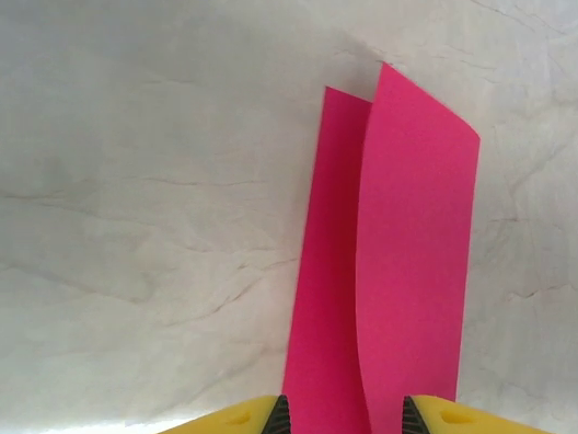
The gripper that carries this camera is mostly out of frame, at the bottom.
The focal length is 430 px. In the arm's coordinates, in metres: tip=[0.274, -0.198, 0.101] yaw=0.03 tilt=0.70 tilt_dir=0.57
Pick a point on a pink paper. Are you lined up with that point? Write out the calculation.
Pink paper: pixel (419, 153)
Where the gripper would land if lowered straight down: (210, 328)
Error right in the picture ≈ 0.103 m
Error up in the picture ≈ 0.070 m
Picture right, in the arm's axes = (cos(yaw), sin(yaw)) = (cos(0.03), sin(0.03)) = (1.000, 0.030)
Picture up, in the arm's axes = (-sin(yaw), cos(yaw)) = (-0.030, 1.000)
Move = error right × picture right + error up × picture up = 0.103 × (1.000, 0.030) + 0.070 × (-0.030, 1.000) = (0.101, 0.073) m
Goal = tip + move = (0.274, -0.198) + (0.101, 0.073) = (0.375, -0.125) m
Distance to move = √(0.101² + 0.073²) = 0.125 m
Lined up (within 0.02 m)? 0.125 ≥ 0.02, so no
